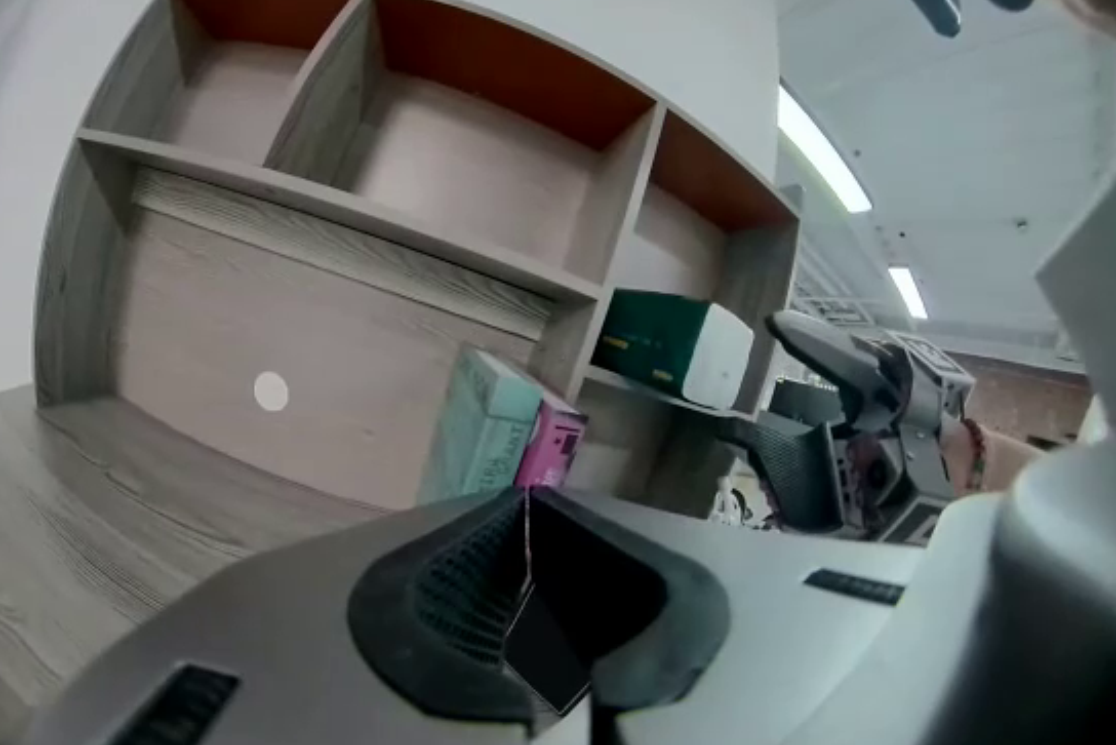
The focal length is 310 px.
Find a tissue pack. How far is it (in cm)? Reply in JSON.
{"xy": [682, 345], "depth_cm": 20.9}
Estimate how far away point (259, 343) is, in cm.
30.1
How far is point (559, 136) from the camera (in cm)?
35.5
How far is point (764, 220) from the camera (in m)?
0.356
